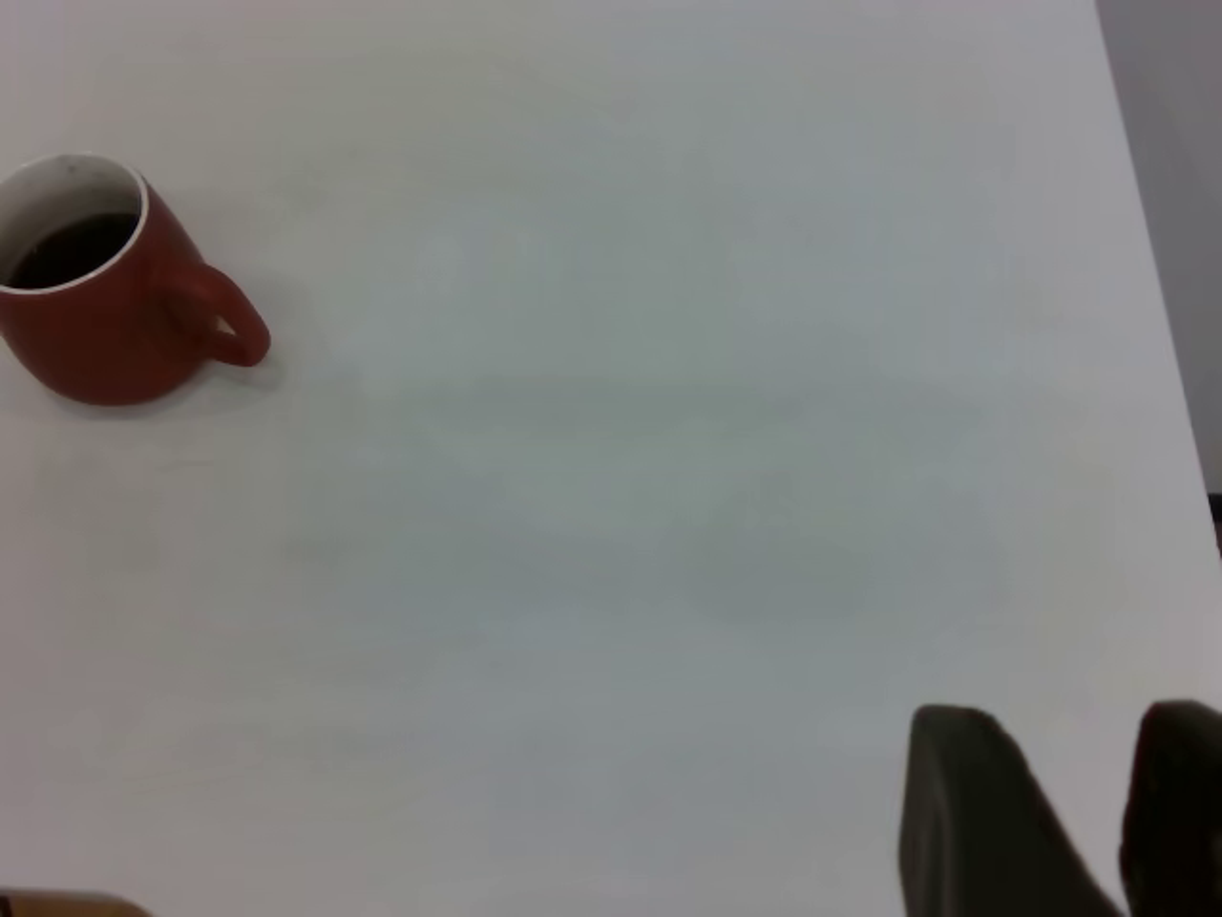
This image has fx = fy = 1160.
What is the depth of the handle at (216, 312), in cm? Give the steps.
Real size ≈ 6.1 cm
Edges: (179, 264), (256, 364)
Size in the image = sqrt((256 - 179)^2 + (364 - 264)^2) = 126 px
Depth = focal length * real size / size in the image = 1160 * 6.1 / 126 = 56.2 cm
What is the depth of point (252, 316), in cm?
54.9
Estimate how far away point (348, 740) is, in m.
0.48
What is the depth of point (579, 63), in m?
0.68
